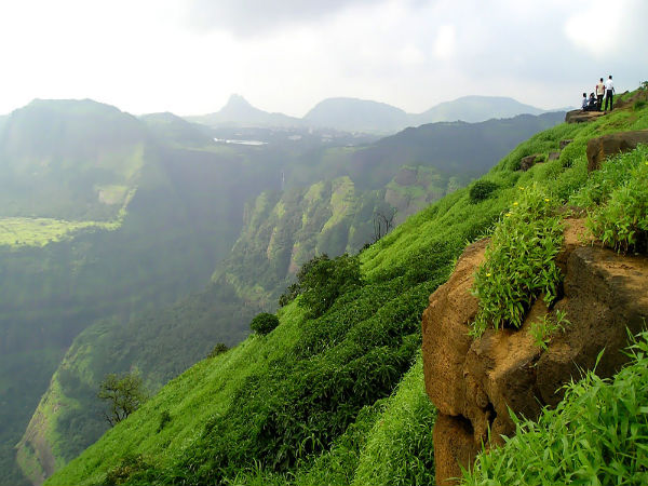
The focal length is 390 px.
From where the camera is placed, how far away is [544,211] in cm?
425

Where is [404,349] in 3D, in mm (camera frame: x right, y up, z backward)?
(2033, -2688, -9734)

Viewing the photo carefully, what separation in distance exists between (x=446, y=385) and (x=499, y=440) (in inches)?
45.7

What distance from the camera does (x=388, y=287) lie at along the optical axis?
1539cm

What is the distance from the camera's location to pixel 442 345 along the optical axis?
498 cm

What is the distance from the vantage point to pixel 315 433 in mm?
8547

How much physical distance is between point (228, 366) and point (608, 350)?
2203 centimetres

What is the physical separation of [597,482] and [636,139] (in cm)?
957

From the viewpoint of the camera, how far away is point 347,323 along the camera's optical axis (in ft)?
45.4

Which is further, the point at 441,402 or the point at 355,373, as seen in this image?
the point at 355,373

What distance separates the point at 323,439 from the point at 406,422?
9.97 ft

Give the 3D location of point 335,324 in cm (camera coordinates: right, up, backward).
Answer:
(42, -302, -1427)

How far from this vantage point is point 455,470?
4414 millimetres

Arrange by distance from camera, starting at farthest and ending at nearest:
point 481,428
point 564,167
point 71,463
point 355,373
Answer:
point 71,463 > point 564,167 > point 355,373 > point 481,428

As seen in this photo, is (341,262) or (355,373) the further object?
(341,262)

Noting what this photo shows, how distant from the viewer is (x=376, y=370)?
9281 millimetres

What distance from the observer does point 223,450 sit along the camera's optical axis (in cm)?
940

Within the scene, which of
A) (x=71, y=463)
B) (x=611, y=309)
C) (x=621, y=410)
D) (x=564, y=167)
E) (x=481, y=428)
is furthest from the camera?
(x=71, y=463)

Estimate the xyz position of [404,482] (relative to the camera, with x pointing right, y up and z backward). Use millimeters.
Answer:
(1129, -3357, -5406)

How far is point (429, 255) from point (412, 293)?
14.8ft

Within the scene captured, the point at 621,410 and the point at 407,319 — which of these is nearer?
the point at 621,410

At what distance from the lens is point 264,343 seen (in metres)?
21.4

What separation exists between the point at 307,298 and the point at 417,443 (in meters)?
13.4
